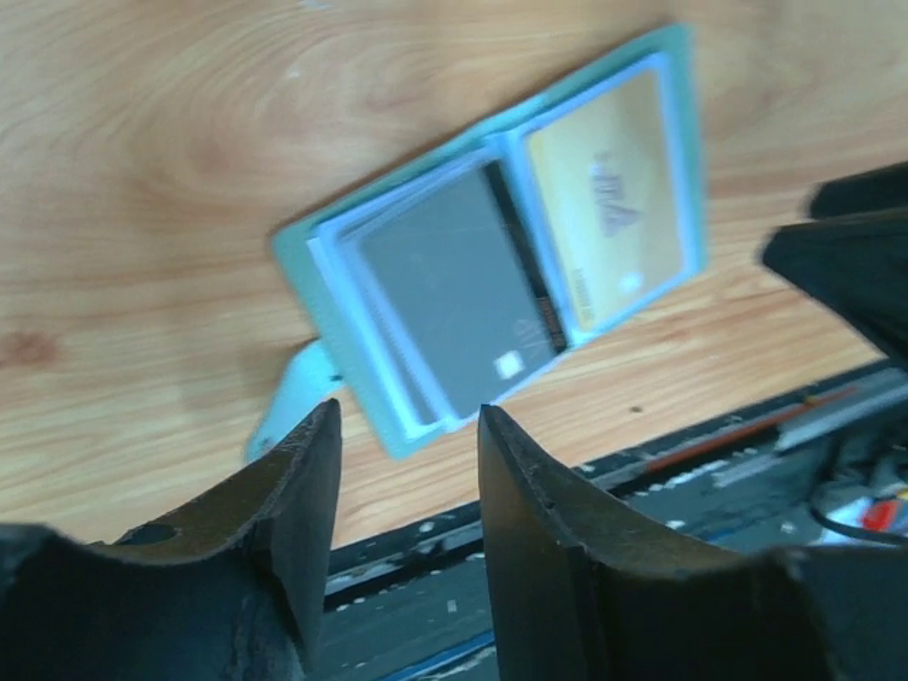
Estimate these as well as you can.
For a narrow frame that holds only half the photo, right or left, which half should go in so the yellowish-gold credit card at column 598, row 149 is included?
right
Going to the yellowish-gold credit card at column 598, row 149 and then back again, does the gripper move leftward first, in the camera's view?
no
